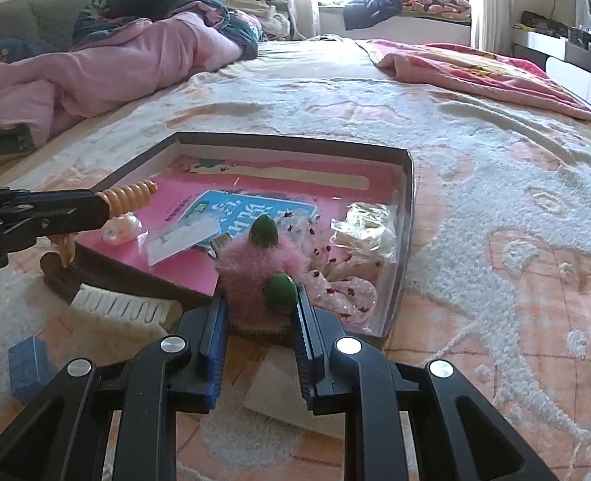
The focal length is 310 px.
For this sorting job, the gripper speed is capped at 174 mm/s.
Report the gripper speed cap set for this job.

174 mm/s

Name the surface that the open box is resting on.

A patterned bedspread on a bed

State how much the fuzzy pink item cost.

The photo doesn't show its price, so I can't tell.

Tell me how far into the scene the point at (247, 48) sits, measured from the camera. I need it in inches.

41.7 inches.

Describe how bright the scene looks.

The scene is lit well enough to see the objects clearly.

